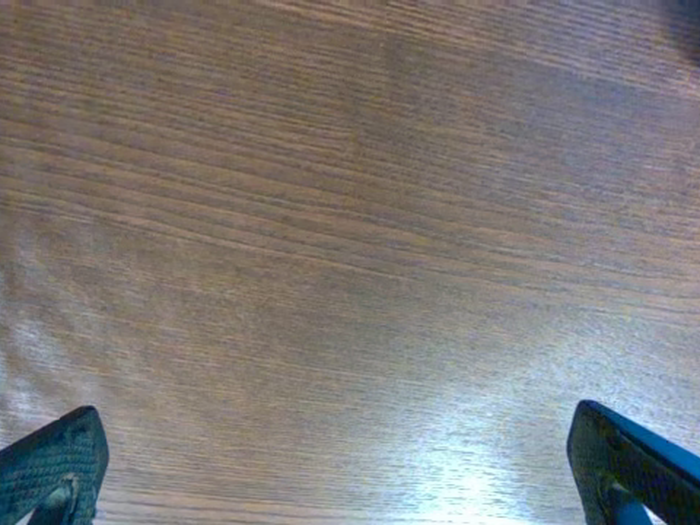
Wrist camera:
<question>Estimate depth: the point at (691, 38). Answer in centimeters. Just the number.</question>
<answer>21.2</answer>
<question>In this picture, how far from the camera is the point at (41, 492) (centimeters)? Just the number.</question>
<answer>7.3</answer>
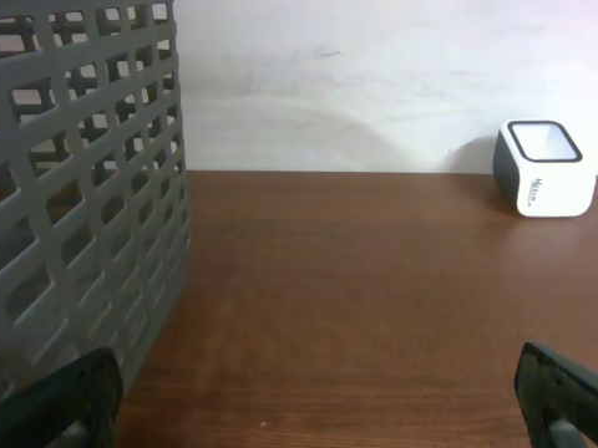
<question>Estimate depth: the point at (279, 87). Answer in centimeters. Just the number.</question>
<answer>58.4</answer>
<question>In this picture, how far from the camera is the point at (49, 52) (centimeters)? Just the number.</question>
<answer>16.7</answer>
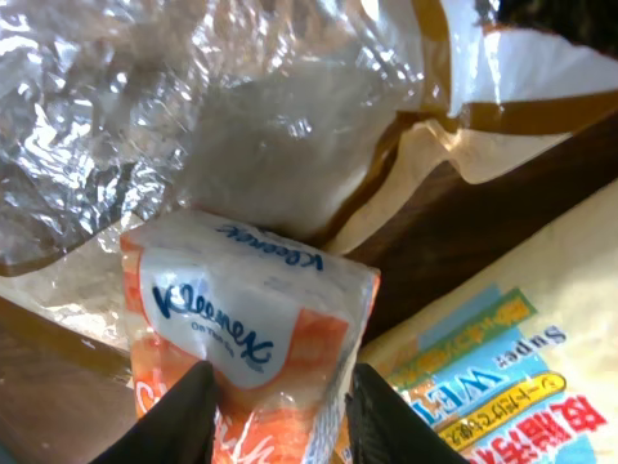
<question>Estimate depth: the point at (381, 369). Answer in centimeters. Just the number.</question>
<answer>10.5</answer>
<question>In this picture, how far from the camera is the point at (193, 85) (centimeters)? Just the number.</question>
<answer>10.0</answer>
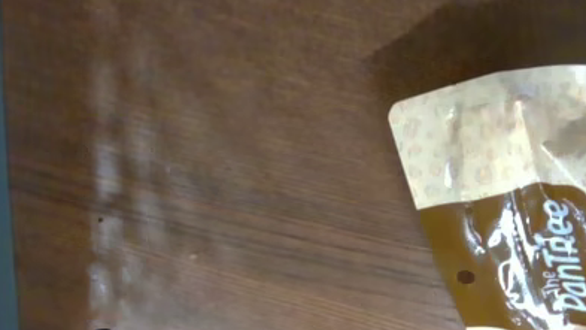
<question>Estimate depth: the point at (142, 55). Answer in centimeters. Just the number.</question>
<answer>23.5</answer>
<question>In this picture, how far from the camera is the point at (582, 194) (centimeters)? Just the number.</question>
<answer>16.3</answer>
